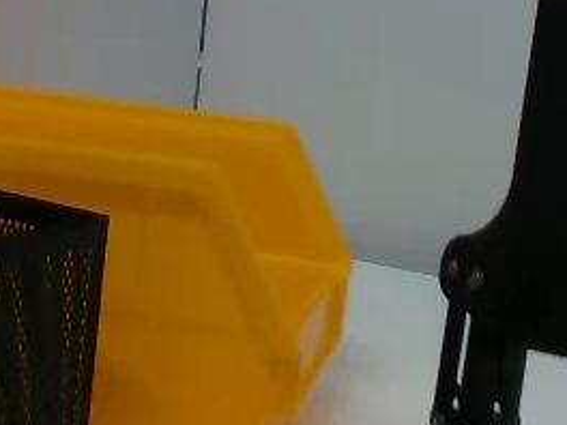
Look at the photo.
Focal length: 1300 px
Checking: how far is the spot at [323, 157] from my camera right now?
918 mm
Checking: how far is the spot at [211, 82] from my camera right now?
929 mm
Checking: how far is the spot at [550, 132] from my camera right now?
336 mm
